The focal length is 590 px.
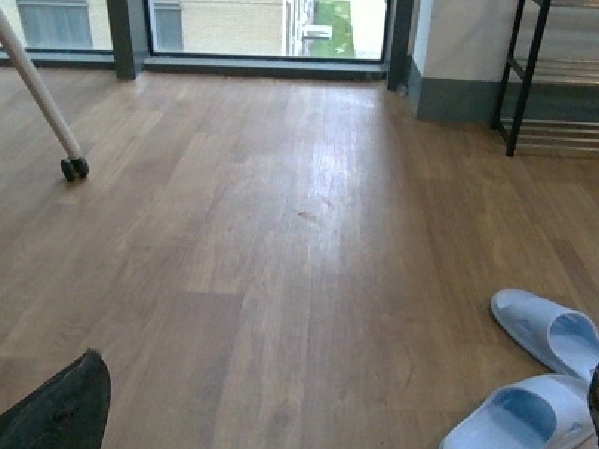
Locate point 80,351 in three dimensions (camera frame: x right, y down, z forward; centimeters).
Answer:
(-29.8, 17.4, 79.5)

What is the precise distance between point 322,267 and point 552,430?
0.45 m

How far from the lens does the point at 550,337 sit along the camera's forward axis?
772 millimetres

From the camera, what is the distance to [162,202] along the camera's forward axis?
46.08 inches

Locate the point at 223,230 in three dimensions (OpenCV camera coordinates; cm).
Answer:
(-13.9, 1.1, 108.0)

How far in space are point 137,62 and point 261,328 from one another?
1.31 metres

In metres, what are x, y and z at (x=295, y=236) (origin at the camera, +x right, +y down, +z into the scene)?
(-0.007, 0.022, 1.068)

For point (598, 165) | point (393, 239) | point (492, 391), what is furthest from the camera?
point (598, 165)

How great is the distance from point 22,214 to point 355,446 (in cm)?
78.8

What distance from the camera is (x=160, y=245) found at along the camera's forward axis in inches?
40.59

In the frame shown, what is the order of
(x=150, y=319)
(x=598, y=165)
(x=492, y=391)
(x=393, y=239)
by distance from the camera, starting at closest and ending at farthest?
(x=492, y=391) < (x=150, y=319) < (x=393, y=239) < (x=598, y=165)

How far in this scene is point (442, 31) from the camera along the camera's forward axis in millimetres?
1479

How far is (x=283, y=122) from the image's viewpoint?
1.55 metres

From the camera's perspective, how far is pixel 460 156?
54.53 inches

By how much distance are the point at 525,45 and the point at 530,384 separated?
1.07 m

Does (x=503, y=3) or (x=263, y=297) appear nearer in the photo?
(x=263, y=297)

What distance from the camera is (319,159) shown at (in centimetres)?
135.8

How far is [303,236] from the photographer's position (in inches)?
42.06

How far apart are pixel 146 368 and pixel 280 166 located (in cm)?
64.9

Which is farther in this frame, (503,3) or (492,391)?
(503,3)

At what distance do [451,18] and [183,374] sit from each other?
1.12 metres

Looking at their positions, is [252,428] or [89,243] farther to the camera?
[89,243]

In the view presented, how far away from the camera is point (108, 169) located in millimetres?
1292
